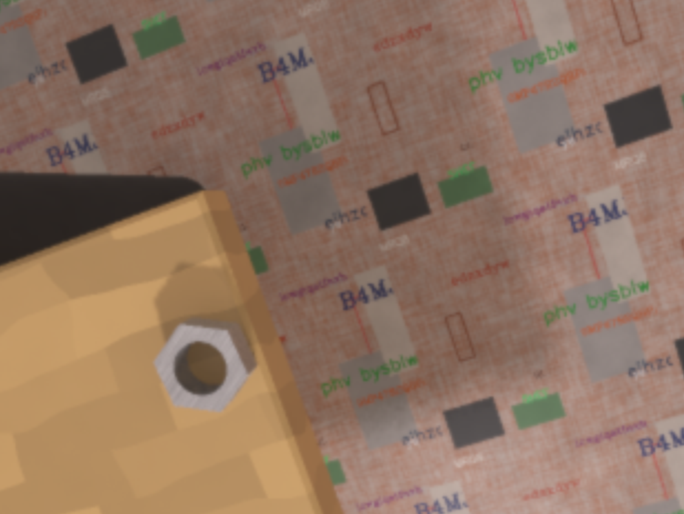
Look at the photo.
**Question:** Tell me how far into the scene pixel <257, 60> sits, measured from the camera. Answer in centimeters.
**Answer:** Pixel <257, 60> sits about 104.0 centimetres away.

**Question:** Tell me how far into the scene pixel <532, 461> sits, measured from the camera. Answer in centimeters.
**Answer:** Pixel <532, 461> sits about 103.9 centimetres away.

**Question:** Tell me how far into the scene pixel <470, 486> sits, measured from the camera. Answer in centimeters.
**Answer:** Pixel <470, 486> sits about 105.2 centimetres away.

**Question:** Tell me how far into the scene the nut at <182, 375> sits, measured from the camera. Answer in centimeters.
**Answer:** The nut at <182, 375> sits about 25.5 centimetres away.

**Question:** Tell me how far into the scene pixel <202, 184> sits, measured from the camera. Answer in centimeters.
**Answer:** Pixel <202, 184> sits about 106.3 centimetres away.

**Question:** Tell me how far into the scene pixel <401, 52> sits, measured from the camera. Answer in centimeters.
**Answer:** Pixel <401, 52> sits about 101.7 centimetres away.

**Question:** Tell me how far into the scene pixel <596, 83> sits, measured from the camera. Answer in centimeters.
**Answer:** Looks like 99.1 centimetres.

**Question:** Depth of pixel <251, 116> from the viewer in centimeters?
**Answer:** Estimated at 104.7 centimetres.

